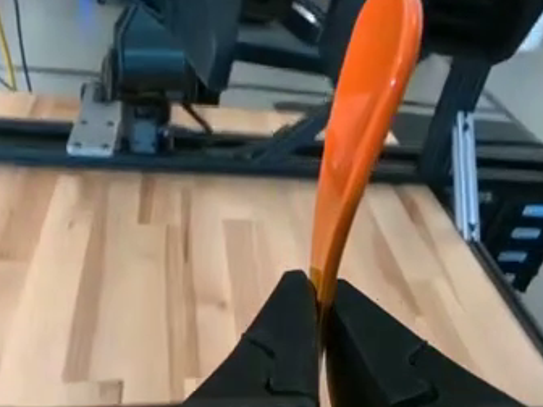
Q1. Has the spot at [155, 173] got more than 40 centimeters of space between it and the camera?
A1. yes

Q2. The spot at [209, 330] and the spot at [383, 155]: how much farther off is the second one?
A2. 24.9 centimeters

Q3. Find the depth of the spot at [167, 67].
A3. 53.9 centimeters

